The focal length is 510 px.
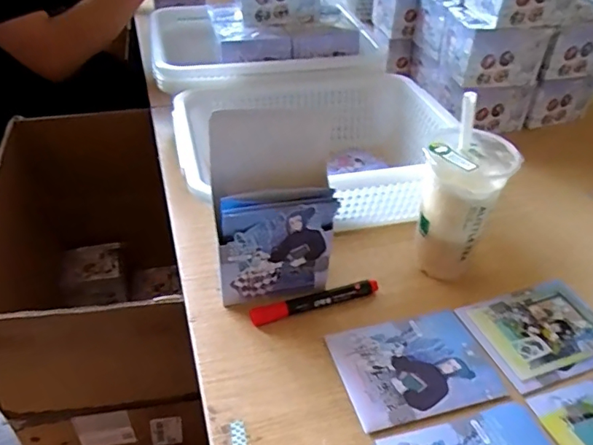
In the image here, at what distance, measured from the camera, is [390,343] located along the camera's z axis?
0.509 m

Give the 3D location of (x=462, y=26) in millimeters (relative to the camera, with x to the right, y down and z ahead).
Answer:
(244, -288, 753)

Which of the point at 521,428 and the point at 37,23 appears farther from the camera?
the point at 37,23

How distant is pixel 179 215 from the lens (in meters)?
0.672

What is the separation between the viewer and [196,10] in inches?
34.42

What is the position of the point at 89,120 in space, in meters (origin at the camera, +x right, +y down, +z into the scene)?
(-0.392, -0.193, 0.965)

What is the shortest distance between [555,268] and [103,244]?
91.6 cm

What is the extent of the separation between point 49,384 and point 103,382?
66mm

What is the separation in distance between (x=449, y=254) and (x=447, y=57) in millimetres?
406

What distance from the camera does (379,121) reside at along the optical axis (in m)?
0.758

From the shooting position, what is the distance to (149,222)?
3.874 feet

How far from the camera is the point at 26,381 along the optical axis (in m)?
0.651

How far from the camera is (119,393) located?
2.267 feet

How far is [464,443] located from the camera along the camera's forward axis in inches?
16.78

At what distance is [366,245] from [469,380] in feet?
0.704

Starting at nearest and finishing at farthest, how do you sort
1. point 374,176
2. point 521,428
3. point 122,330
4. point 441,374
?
point 521,428
point 441,374
point 374,176
point 122,330

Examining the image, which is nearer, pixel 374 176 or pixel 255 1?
pixel 374 176

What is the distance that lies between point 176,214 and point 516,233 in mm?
445

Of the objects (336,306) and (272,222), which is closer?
(272,222)

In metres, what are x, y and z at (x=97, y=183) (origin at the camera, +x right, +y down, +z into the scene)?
(-0.432, -0.085, 1.108)

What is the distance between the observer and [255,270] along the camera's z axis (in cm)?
51.8

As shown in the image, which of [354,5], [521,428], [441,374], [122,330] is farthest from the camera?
[354,5]

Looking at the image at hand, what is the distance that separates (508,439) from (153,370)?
0.438m
